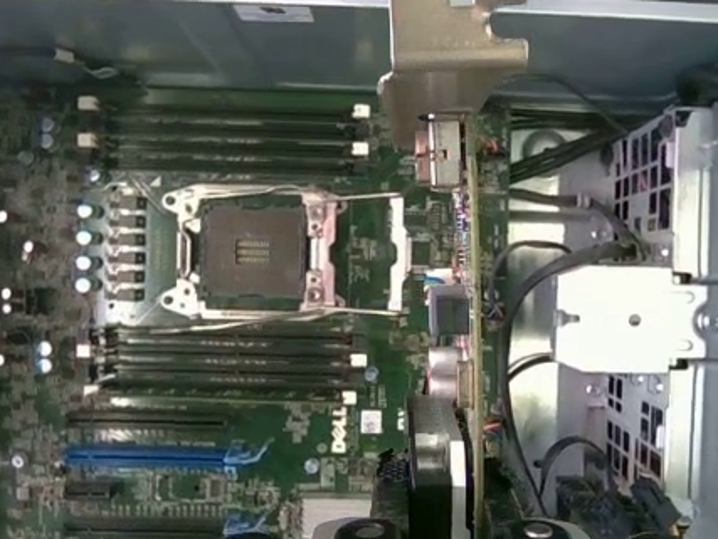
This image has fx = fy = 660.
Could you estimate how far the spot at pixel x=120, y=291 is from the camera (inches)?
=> Roughly 15.0 inches from the viewpoint.
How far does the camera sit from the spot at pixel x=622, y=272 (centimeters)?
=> About 29.0 centimeters.
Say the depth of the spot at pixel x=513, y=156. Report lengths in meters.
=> 0.386 meters from the camera.
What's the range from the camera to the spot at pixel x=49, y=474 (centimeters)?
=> I'd say 38.7 centimeters.
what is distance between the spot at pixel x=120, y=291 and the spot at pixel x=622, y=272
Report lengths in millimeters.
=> About 267 millimeters.
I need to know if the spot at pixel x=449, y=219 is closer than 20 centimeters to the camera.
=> no
